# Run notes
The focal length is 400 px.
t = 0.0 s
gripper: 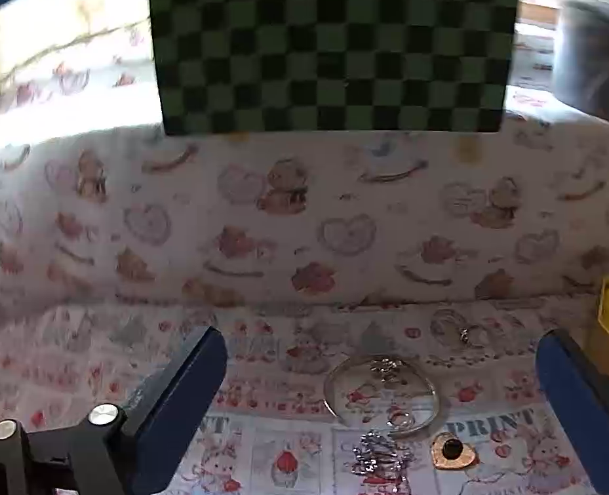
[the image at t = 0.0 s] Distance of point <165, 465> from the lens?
Roughly 3.0 inches from the viewpoint.
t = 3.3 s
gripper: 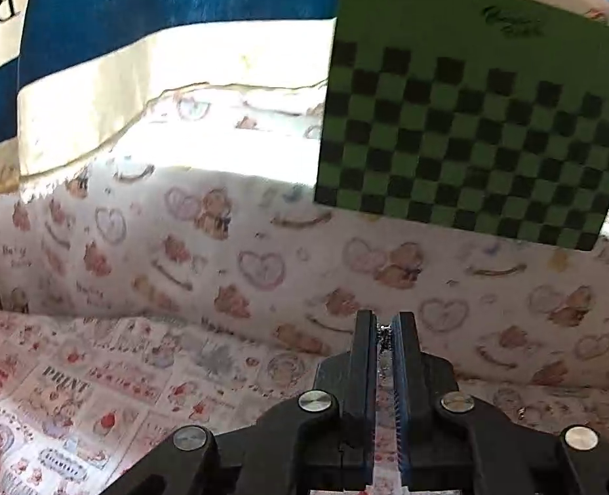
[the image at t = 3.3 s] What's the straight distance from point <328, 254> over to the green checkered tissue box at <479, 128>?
Best guess: 5.0 inches.
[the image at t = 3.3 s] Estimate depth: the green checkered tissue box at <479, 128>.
Roughly 7.2 inches.
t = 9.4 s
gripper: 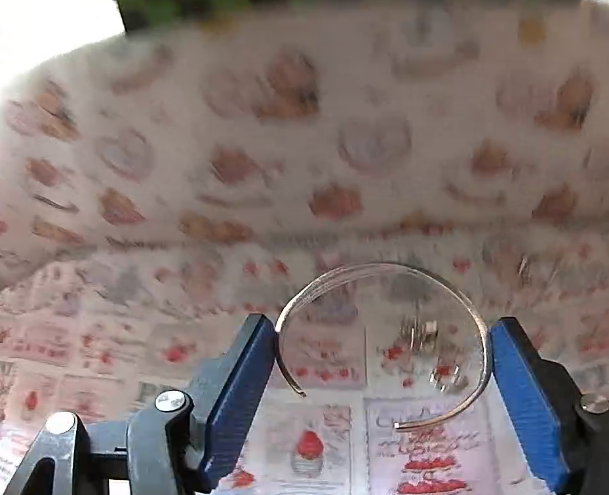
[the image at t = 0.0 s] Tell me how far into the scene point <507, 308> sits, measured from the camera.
Roughly 10.5 inches from the viewpoint.
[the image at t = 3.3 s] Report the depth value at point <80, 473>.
I'd estimate 7.8 inches.
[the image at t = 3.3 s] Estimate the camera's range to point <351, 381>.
Around 3.5 inches.
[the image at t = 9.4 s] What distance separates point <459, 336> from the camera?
About 7.2 inches from the camera.
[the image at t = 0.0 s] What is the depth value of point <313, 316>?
I'd estimate 11.0 inches.
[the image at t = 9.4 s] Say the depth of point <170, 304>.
Somewhere near 8.7 inches.
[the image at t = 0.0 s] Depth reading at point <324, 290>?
It's about 11.1 inches away.
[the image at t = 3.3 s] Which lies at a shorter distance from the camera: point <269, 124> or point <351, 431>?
Point <351, 431> is in front.
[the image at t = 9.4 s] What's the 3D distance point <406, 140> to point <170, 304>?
I'd say 6.1 inches.
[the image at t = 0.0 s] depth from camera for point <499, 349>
The camera is 9.5 inches from point <499, 349>.
